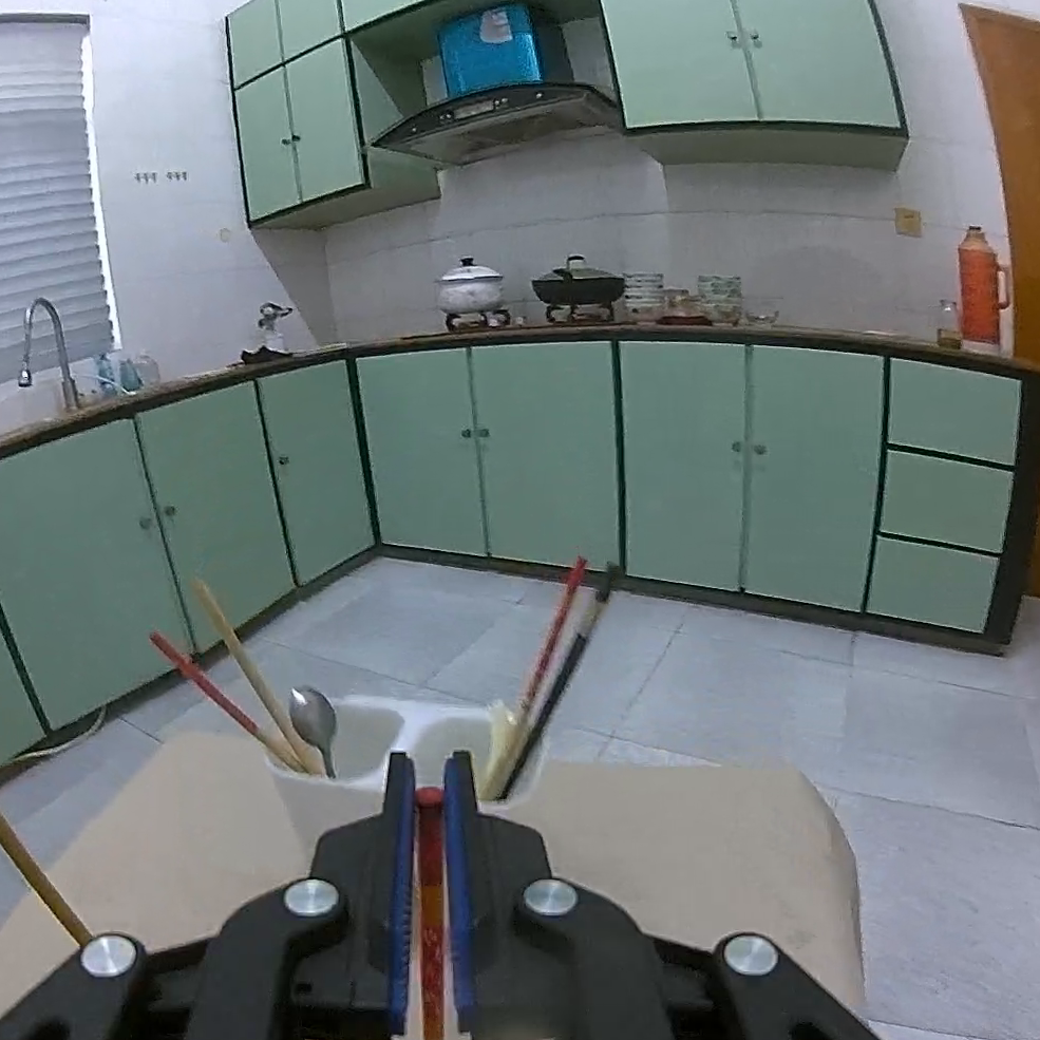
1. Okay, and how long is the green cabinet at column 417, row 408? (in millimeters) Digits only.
670
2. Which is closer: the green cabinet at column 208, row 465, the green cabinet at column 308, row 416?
green cabinet at column 208, row 465
